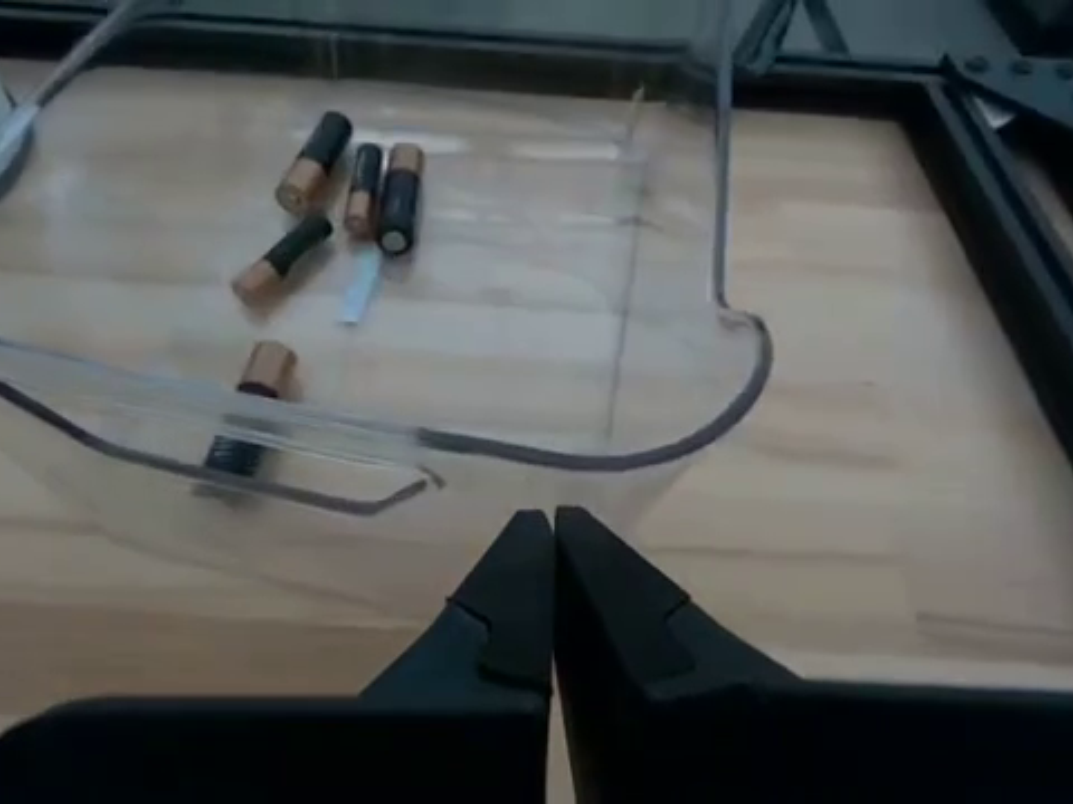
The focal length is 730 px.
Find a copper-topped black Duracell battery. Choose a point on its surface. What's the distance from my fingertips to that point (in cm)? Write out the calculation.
Where the fingertips would meet: at (539, 528), depth: about 10.9 cm
Copper-topped black Duracell battery: at (258, 280), depth: about 25.3 cm
Forward = object depth - fingertip depth = 25.3 - 10.9 = 14.4 cm
Right of the fingertips: about -8.4 cm
Down from the fingertips: about -6.2 cm
Straight-line distance = sqrt(forward^2 + right^2 + down^2) = sqrt(14.4^2 + (-8.4)^2 + (-6.2)^2) = 17.8 cm
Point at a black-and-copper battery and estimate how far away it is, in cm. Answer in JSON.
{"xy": [302, 186], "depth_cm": 27.2}
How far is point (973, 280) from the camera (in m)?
0.267
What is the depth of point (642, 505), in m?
0.211
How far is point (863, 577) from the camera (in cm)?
20.1
